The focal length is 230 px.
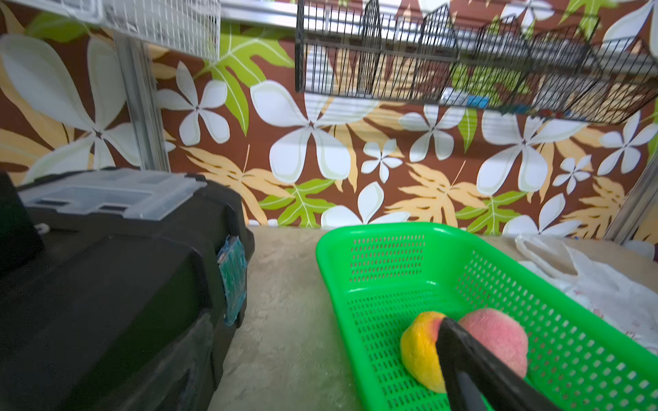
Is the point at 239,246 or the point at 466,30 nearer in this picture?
the point at 239,246

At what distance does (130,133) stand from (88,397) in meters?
0.473

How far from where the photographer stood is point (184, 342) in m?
0.078

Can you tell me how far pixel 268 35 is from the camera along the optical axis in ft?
1.389

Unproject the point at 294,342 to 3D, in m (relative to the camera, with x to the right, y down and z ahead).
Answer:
(-0.041, 0.167, 0.292)

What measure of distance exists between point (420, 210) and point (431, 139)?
17.0 centimetres

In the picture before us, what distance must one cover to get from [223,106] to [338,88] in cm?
23.6

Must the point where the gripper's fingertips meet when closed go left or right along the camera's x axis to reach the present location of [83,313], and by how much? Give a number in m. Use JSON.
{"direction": "left", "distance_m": 0.111}

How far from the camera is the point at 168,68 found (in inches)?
17.03

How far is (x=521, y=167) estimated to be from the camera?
57.0cm

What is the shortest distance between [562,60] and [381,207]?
1.470 ft

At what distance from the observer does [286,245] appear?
0.472 metres

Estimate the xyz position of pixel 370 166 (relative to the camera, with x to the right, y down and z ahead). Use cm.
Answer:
(10.4, -7.8, 54.0)

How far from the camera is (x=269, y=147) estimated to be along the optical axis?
1.656ft

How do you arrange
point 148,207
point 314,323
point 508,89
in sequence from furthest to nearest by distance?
1. point 508,89
2. point 314,323
3. point 148,207

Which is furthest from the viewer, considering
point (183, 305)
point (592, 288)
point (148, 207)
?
point (592, 288)

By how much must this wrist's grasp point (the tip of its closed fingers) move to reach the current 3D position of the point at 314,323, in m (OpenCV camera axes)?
(-0.018, 0.108, 0.223)

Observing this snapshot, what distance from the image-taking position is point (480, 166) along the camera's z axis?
561 mm

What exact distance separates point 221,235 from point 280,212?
350mm

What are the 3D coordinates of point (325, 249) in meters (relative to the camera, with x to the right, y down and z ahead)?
(-0.002, 0.060, 0.309)

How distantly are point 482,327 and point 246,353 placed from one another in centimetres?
27.3

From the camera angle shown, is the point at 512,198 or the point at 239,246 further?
the point at 512,198

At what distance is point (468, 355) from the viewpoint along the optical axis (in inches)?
2.97

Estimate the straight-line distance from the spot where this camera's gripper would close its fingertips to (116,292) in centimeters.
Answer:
11.1

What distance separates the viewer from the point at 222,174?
0.520 meters

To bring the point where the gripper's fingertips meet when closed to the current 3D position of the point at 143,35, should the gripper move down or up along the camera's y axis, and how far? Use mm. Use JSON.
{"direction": "up", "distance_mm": 200}

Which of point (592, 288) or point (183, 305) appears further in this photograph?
point (592, 288)
